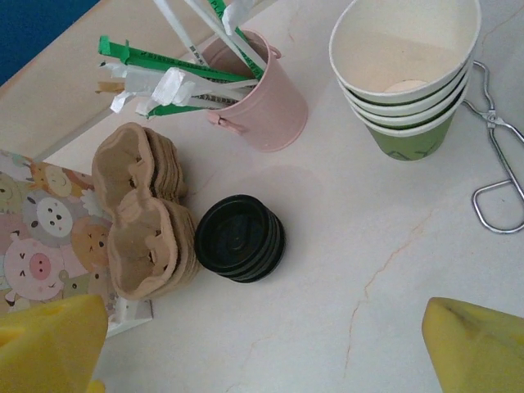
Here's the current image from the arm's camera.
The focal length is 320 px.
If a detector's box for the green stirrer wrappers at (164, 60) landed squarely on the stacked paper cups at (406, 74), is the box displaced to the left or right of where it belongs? right
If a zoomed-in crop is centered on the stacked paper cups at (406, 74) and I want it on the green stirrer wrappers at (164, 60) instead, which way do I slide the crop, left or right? left
